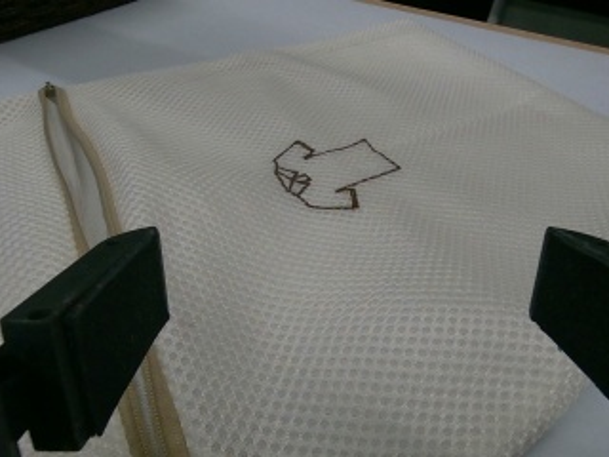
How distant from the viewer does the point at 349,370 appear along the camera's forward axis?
0.14m

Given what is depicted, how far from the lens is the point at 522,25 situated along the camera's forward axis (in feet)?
4.66

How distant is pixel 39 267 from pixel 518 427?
189 millimetres

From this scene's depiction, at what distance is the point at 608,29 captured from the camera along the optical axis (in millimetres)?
1277

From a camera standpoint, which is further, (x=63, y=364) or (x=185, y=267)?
(x=185, y=267)

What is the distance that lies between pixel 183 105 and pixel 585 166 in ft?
0.84

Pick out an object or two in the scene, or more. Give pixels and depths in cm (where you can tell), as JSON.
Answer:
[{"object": "zipper", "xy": [75, 200], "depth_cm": 19.7}, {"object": "mesh laundry bag", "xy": [337, 286]}]

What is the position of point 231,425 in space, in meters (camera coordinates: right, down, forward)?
(-0.023, 0.063, 0.131)

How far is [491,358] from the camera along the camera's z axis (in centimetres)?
14.6

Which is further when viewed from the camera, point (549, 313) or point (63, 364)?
point (549, 313)

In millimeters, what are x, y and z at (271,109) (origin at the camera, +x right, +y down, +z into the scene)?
(-22, -78, 272)

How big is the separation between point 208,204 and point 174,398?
0.308 feet

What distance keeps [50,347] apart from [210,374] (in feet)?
0.28

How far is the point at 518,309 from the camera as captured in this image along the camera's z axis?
0.16 metres

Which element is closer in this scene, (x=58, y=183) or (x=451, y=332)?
(x=451, y=332)

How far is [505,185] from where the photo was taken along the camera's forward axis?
233mm

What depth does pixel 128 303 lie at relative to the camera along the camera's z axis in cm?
8.0

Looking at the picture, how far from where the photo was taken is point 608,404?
0.15 meters
